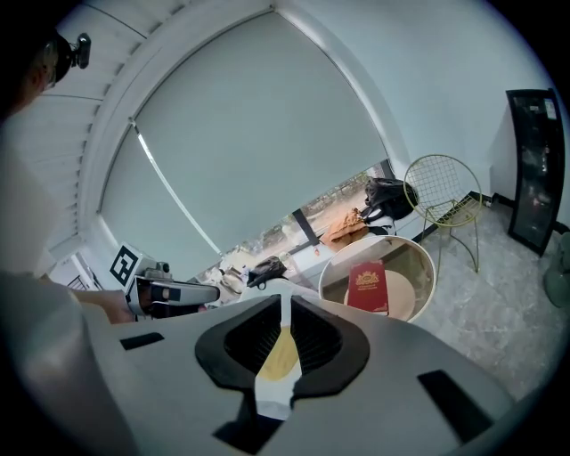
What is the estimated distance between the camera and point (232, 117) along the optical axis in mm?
825

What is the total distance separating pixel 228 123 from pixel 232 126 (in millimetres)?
38

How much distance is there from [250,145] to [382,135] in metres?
1.047

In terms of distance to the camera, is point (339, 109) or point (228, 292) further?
point (228, 292)

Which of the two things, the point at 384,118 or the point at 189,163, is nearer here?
the point at 384,118

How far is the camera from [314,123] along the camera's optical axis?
2.772 feet

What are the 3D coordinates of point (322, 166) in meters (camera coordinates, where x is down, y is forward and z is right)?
(-0.475, 0.961, 0.309)

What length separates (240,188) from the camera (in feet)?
3.379

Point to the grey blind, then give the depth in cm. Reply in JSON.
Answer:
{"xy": [248, 134], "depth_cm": 87.9}

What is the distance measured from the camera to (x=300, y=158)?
0.945 meters

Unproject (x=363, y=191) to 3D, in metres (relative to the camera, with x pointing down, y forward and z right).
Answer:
(-0.382, 1.244, 0.834)

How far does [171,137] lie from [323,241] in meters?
1.608

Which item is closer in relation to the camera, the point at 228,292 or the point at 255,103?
the point at 255,103

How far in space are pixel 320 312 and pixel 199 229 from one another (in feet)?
4.433

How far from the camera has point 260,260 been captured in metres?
1.539

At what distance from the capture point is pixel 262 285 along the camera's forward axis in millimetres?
906

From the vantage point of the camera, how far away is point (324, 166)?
0.961 metres

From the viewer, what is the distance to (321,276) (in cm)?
78.9
